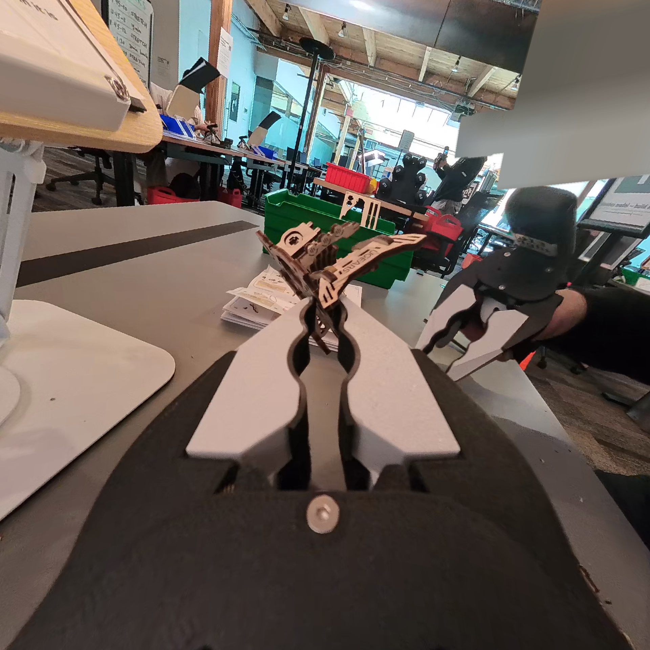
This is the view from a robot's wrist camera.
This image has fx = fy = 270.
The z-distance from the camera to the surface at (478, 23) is 120 in.
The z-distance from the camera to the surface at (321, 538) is 2 in.
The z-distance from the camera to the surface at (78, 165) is 130 in.
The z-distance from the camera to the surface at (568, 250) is 10 in.
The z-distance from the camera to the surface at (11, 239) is 6 in.
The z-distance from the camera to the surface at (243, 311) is 12 in.
